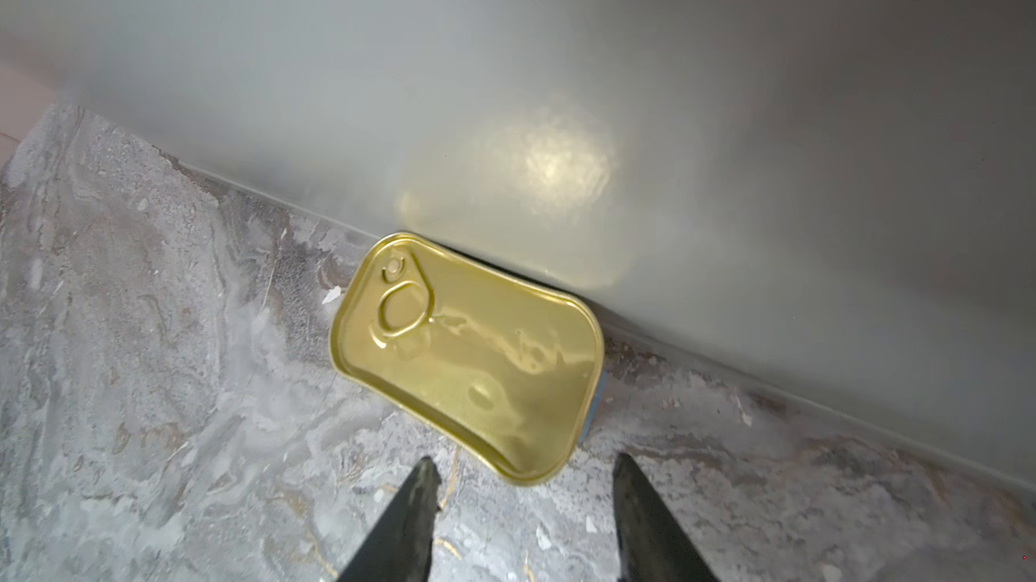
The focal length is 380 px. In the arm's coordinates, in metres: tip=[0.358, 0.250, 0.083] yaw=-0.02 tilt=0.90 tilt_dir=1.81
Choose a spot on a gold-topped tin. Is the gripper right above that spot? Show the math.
Gold-topped tin: at (468, 355)
Spot straight below the gripper: (537, 469)
Error right in the image ~ -0.024 m
Error up in the image ~ 0.032 m
Image right, in the arm's axes = (cos(yaw), sin(yaw)) = (cos(-0.02), sin(-0.02)) = (1.000, -0.020)
Image up, in the arm's axes = (-sin(yaw), cos(yaw)) = (0.020, 1.000)
Move = error right * image right + error up * image up = -0.024 * (1.000, -0.020) + 0.032 * (0.020, 1.000) = (-0.023, 0.032) m
Goal = tip + move = (0.358, 0.250) + (-0.023, 0.032) = (0.335, 0.282) m
Distance to move = sqrt((-0.023)**2 + 0.032**2) = 0.039 m
Lined up (within 0.02 m)? 0.039 >= 0.02, so no
